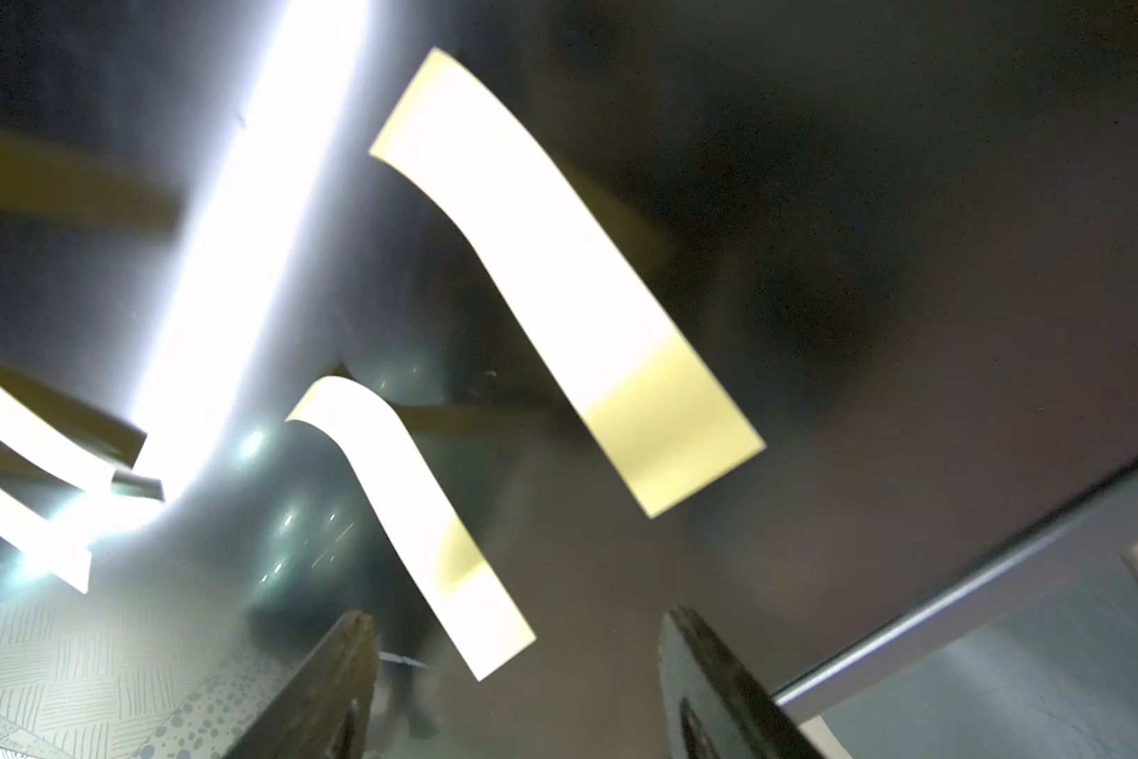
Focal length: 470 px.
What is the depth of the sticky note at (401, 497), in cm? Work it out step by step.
Actual span ≈ 7.2 cm
Endpoints: (316, 381), (516, 654)
Span in the image = sqrt((516 - 316)^2 + (654 - 381)^2) = 338 px
Distance = focal length * actual span / span in the image = 470 * 7.2 / 338 = 10.0 cm
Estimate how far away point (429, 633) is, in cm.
16.7
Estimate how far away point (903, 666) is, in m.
0.137
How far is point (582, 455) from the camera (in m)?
0.113
